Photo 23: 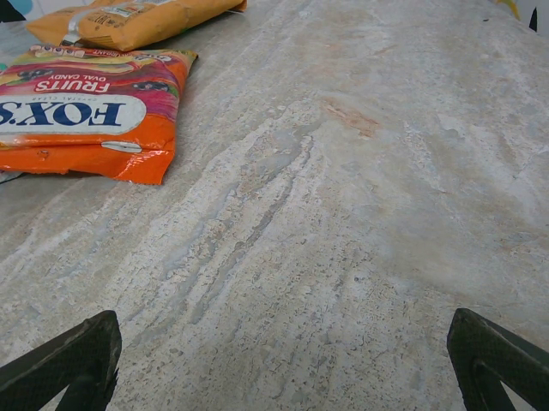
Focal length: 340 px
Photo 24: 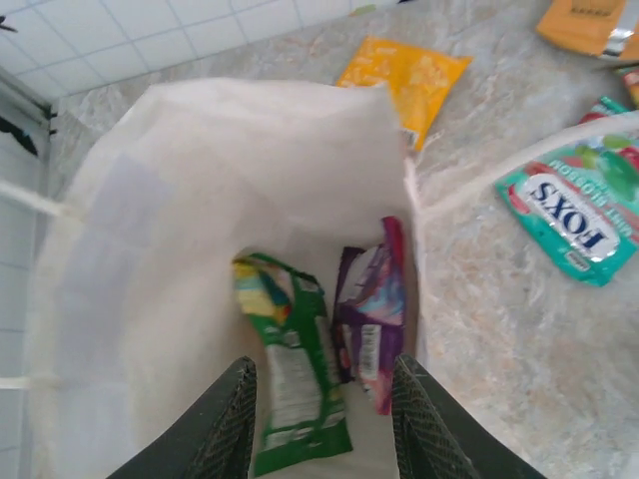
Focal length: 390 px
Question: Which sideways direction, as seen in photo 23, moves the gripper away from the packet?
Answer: Right.

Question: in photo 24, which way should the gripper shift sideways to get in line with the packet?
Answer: Right.

